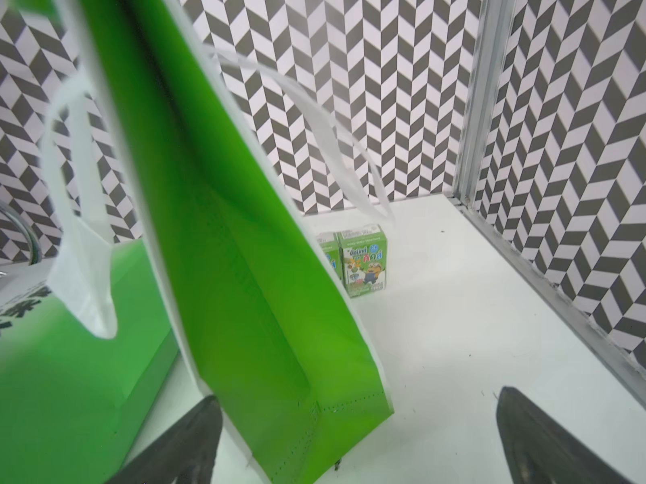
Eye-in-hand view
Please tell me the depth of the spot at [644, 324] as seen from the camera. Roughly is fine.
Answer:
23 centimetres
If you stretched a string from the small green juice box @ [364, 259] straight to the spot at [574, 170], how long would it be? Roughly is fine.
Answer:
25 centimetres
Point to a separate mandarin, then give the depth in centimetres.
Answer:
I don't see a separate mandarin.
